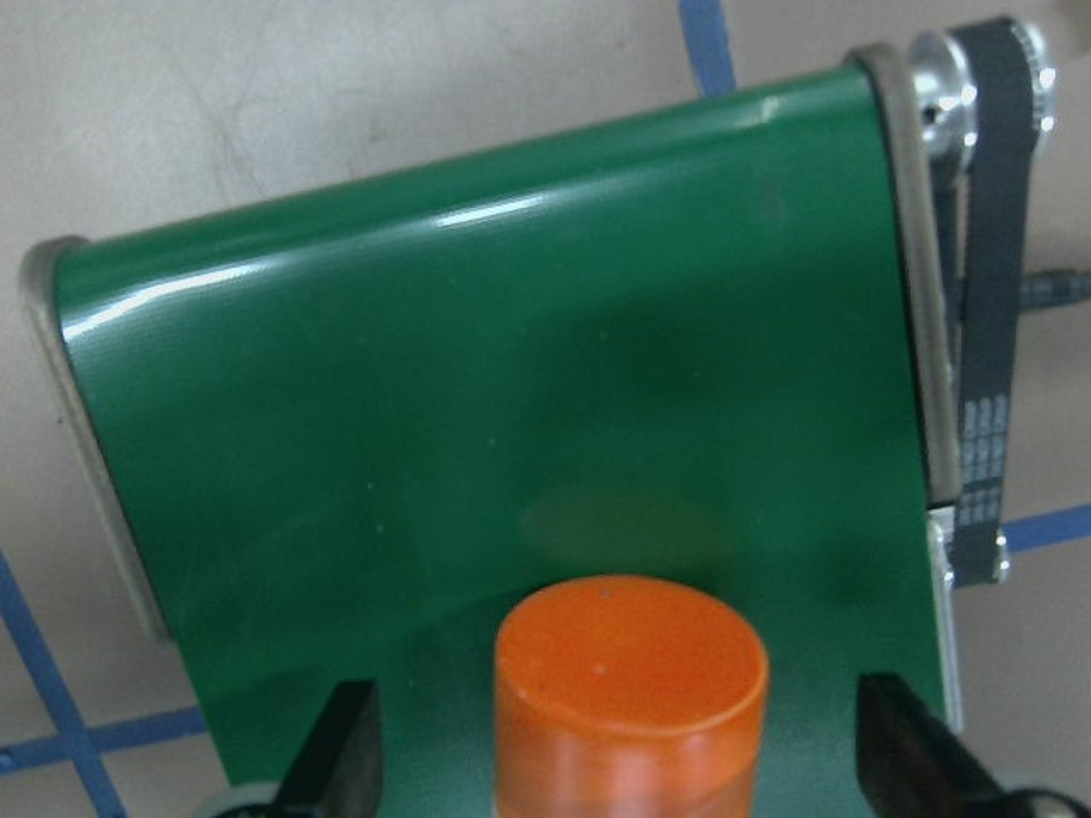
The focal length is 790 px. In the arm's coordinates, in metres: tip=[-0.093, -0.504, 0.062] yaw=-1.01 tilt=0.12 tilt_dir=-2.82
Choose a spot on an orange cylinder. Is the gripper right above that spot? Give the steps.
Orange cylinder: at (631, 699)
Where the gripper would land: (611, 695)
Error right in the image ≈ 0.003 m
Error up in the image ≈ 0.017 m
Image right, in the arm's axes = (cos(yaw), sin(yaw)) = (cos(-1.01), sin(-1.01)) = (0.532, -0.847)
Image up, in the arm's axes = (-sin(yaw), cos(yaw)) = (0.847, 0.532)
Move = error right × image right + error up × image up = 0.003 × (0.532, -0.847) + 0.017 × (0.847, 0.532) = (0.016, 0.007) m
New position = tip + move = (-0.093, -0.504) + (0.016, 0.007) = (-0.077, -0.497) m
Distance to move = √(0.016² + 0.007²) = 0.017 m
Lined up (within 0.02 m)? 0.017 < 0.02, so yes
